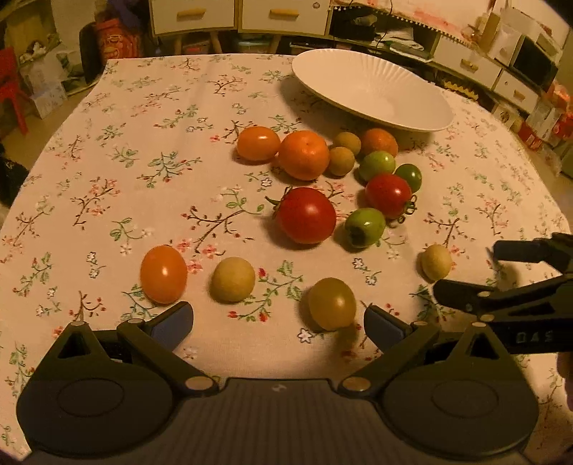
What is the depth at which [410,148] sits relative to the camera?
220 millimetres

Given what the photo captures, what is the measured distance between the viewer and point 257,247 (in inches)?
6.21

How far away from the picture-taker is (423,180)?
0.654ft

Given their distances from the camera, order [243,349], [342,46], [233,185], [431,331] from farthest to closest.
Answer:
[342,46]
[233,185]
[243,349]
[431,331]

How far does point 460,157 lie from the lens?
0.749 feet

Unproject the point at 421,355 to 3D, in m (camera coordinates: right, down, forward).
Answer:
(0.047, 0.036, 0.072)

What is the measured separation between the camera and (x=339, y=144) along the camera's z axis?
0.194 meters

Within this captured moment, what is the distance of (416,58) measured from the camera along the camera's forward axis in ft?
2.505

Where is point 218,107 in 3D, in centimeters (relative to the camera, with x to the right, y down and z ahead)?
(-5.7, -13.1, 22.7)

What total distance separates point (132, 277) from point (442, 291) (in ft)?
0.603

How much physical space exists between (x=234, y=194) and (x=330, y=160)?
0.239ft

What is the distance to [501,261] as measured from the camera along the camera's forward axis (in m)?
0.164

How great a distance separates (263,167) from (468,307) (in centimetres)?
16.6

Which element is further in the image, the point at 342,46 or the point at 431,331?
the point at 342,46

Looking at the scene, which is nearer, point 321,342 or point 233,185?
point 321,342

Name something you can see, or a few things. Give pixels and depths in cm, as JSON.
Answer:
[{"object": "yellow-green tomato", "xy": [332, 303], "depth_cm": 12.7}, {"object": "green tomato", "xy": [364, 227], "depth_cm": 14.9}, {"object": "red tomato", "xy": [306, 215], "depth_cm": 14.3}]

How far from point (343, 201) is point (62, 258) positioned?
20.3 centimetres

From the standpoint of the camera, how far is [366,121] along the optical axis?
236mm
